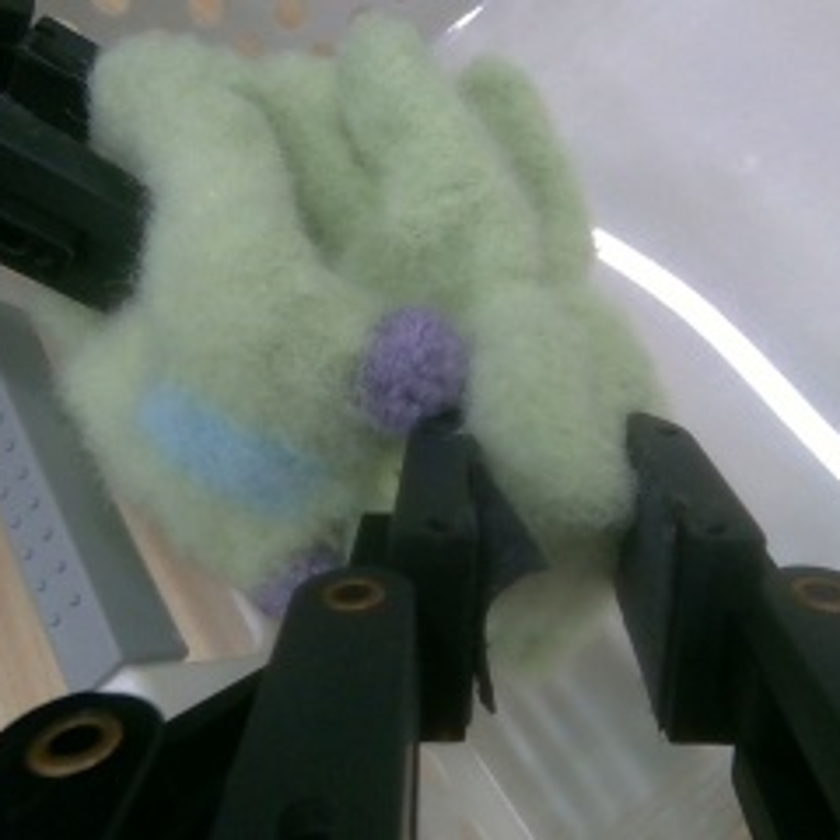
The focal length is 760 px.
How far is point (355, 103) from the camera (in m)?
0.10
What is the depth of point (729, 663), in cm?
7.5
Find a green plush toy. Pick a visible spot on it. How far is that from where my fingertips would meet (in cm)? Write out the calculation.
Where the fingertips would meet: at (531, 464), depth ≈ 11.2 cm
Green plush toy: at (243, 400), depth ≈ 9.2 cm
Ahead = object depth - fingertip depth = 9.2 - 11.2 = -2.0 cm
Right of the fingertips ≈ -3.6 cm
Down from the fingertips ≈ -0.9 cm
Distance = √(ahead² + right² + down²) = √((-2.0)² + (-3.6)² + (-0.9)²) = 4.2 cm
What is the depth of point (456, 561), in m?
0.07
